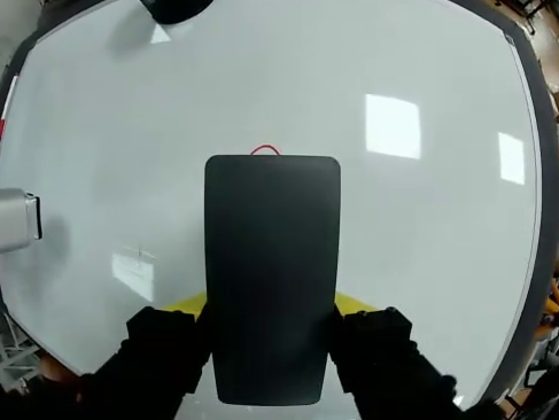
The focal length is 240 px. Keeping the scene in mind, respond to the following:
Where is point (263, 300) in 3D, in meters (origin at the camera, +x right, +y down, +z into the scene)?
(-0.006, 0.033, 0.085)

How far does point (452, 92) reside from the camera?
0.172 metres

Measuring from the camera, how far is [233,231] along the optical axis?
3.30 inches

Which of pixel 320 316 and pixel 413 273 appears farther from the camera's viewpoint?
pixel 413 273

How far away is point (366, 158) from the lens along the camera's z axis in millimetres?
180

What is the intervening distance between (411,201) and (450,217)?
46 millimetres

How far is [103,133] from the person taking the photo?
0.193 meters

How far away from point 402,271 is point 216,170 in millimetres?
172

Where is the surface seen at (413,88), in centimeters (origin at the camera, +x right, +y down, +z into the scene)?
(12.4, -10.8, 17.6)

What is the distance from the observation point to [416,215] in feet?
0.586

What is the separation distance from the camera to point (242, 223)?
84 mm

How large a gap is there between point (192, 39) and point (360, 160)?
199mm

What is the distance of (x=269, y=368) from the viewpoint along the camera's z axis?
0.086 metres

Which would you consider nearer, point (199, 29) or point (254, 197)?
point (254, 197)

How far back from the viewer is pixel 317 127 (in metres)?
0.182

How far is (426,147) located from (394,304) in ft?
0.451

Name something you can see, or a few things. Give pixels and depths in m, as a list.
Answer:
- whiteboard [422,68]: 0.174 m
- eraser [270,239]: 0.084 m
